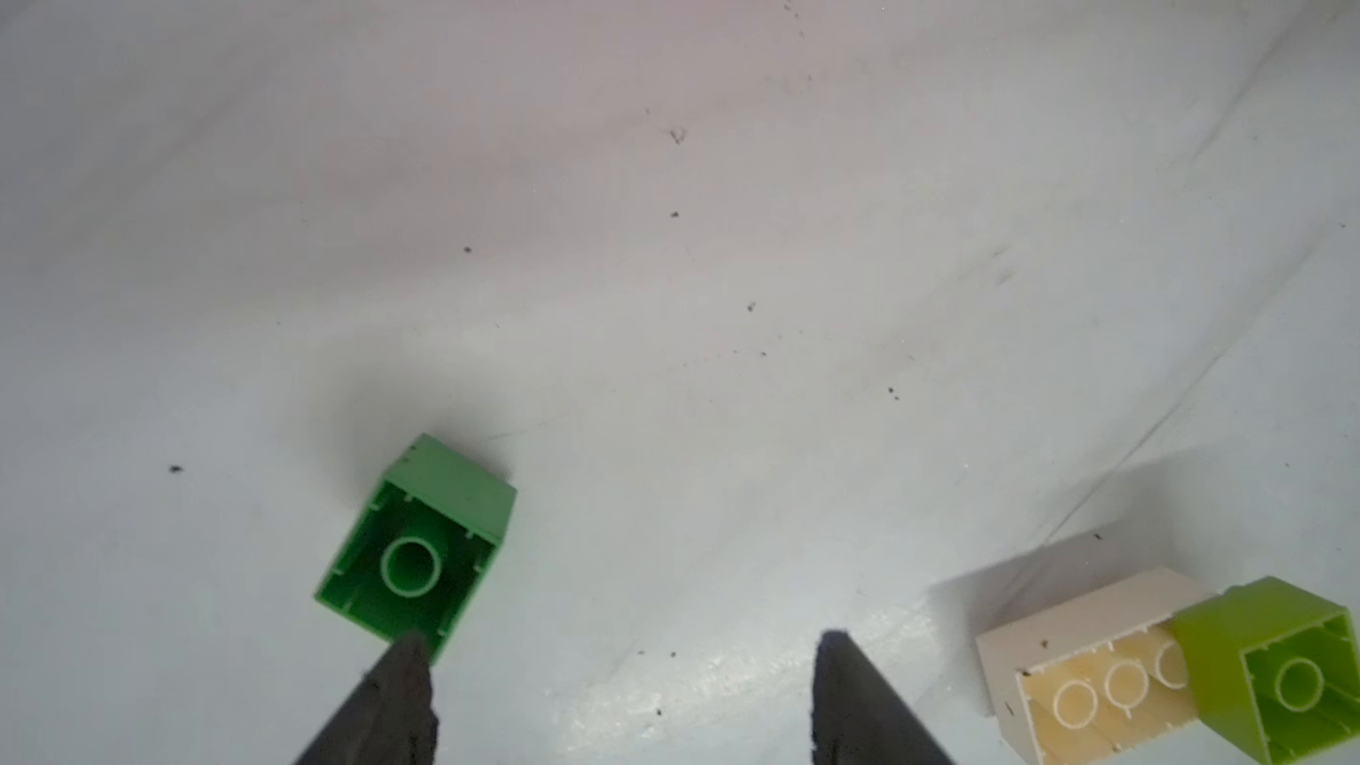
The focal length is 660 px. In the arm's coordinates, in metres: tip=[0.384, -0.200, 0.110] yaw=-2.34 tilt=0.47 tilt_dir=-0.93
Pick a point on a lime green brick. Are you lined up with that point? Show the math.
Lime green brick: pixel (1268, 642)
Where the gripper would land: (600, 481)
Offset right in the picture ≈ 0.170 m
Offset up in the picture ≈ -0.033 m
Picture right, in the arm's axes = (cos(yaw), sin(yaw)) = (cos(-2.34), sin(-2.34)) = (-0.696, -0.718)
Picture up, in the arm's axes = (-sin(yaw), cos(yaw)) = (0.718, -0.696)
Move = offset right × picture right + offset up × picture up = 0.170 × (-0.696, -0.718) + (-0.033) × (0.718, -0.696) = (-0.142, -0.099) m
Target = tip + move = (0.384, -0.200) + (-0.142, -0.099) = (0.242, -0.299) m
Distance to move = √((-0.142)² + (-0.099)²) = 0.173 m
Lined up (within 0.02 m)? 0.173 ≥ 0.02, so no
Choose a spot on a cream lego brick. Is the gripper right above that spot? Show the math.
Cream lego brick: pixel (1085, 667)
Where the gripper would land: (600, 481)
Offset right in the picture ≈ 0.136 m
Offset up in the picture ≈ -0.047 m
Picture right, in the arm's axes = (cos(yaw), sin(yaw)) = (cos(-2.34), sin(-2.34)) = (-0.696, -0.718)
Picture up, in the arm's axes = (-sin(yaw), cos(yaw)) = (0.718, -0.696)
Move = offset right × picture right + offset up × picture up = 0.136 × (-0.696, -0.718) + (-0.047) × (0.718, -0.696) = (-0.128, -0.065) m
Target = tip + move = (0.384, -0.200) + (-0.128, -0.065) = (0.256, -0.265) m
Distance to move = √((-0.128)² + (-0.065)²) = 0.144 m
Lined up (within 0.02 m)? 0.144 ≥ 0.02, so no
